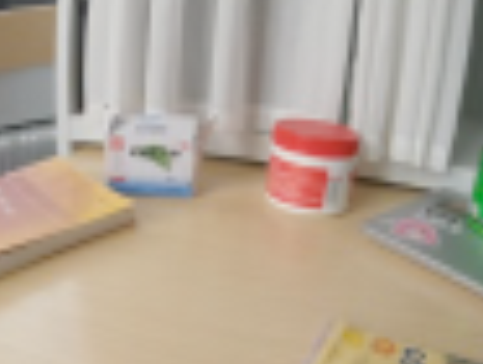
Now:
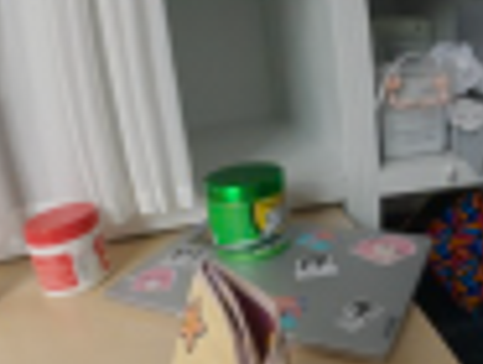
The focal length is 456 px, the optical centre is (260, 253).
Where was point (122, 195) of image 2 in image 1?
[382, 133]
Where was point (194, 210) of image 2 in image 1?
[443, 175]
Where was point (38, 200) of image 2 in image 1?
[278, 105]
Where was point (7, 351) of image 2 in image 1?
[239, 254]
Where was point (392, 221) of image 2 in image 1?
out of view
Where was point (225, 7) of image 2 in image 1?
out of view
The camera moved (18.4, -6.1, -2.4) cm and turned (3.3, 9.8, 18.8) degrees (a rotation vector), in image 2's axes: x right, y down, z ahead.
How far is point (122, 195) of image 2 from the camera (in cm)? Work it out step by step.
Same point in image 1: (382, 133)
Lens distortion: too large to triangulate
Depth by eye ≈ 56.7 cm
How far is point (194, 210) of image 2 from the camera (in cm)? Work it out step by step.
Same point in image 1: (443, 175)
Lens distortion: too large to triangulate
Depth by eye ≈ 61.9 cm
